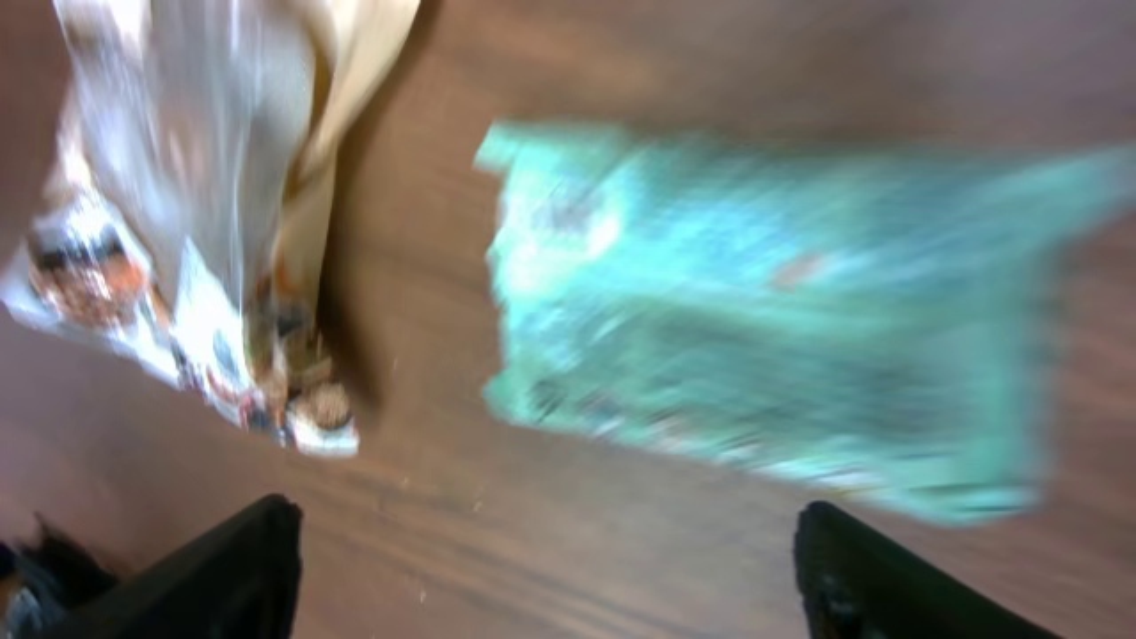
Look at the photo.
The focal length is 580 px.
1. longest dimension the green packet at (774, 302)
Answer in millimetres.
Around 136 millimeters, longest side.
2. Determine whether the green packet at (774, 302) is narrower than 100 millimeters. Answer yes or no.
yes
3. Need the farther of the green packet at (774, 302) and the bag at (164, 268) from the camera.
The bag, I'd say.
